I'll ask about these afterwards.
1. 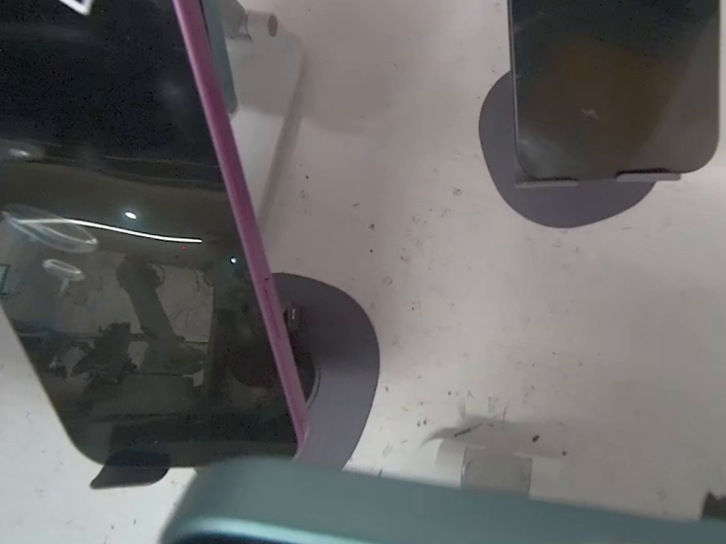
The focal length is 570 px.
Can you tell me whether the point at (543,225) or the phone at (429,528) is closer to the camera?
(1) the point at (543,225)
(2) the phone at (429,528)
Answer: 2
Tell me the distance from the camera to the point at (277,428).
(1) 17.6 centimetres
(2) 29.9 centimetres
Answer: 1
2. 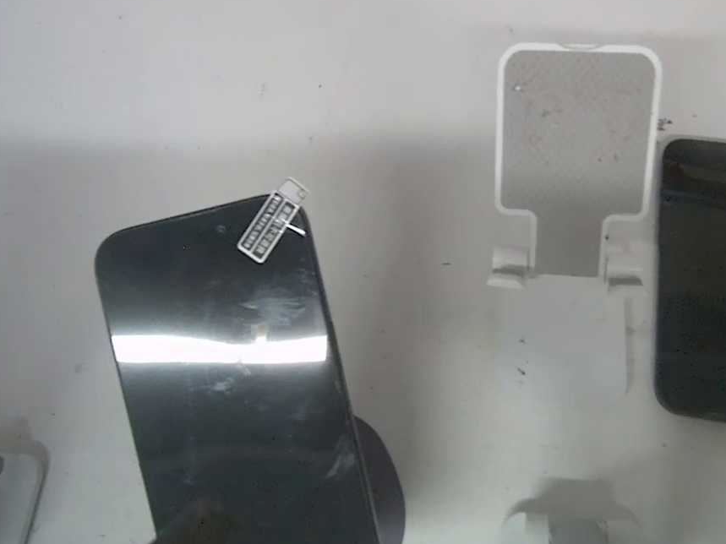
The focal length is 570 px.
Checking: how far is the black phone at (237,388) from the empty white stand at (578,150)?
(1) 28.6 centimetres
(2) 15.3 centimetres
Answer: 2
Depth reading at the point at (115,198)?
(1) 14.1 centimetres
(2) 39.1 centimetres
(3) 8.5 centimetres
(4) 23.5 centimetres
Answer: 2
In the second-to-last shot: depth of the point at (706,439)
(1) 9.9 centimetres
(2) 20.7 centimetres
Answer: 2
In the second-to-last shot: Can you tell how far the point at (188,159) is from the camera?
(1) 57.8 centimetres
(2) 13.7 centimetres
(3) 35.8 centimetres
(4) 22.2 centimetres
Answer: 2
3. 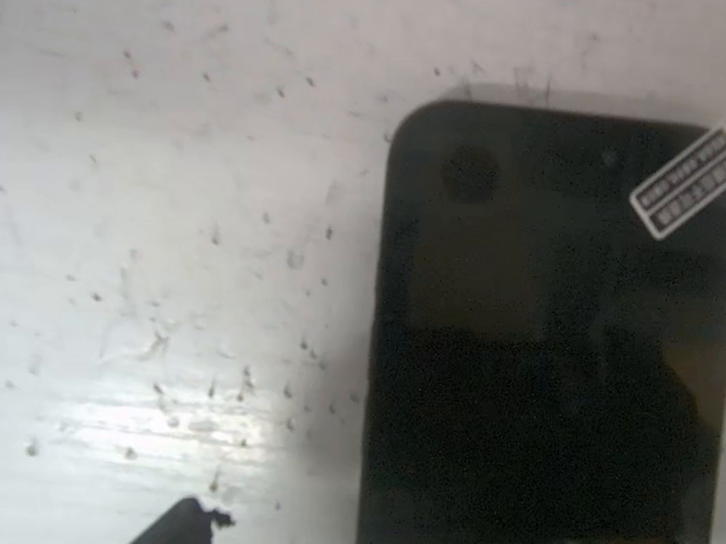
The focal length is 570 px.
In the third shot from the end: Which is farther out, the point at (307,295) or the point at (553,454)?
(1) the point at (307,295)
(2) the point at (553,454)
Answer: 1
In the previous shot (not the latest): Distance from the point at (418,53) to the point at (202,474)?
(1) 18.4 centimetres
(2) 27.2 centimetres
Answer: 2
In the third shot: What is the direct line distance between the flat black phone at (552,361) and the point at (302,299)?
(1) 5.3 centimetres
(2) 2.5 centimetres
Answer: 1
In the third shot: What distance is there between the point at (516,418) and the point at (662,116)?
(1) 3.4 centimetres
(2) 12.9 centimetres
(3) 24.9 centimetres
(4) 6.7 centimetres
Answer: 4
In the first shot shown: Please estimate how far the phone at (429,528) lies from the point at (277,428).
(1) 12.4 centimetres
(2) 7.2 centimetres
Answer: 1
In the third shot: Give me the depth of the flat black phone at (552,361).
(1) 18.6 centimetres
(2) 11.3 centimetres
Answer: 2
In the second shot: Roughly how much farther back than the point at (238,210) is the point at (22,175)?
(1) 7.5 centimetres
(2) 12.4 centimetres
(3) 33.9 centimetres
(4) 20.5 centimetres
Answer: 4
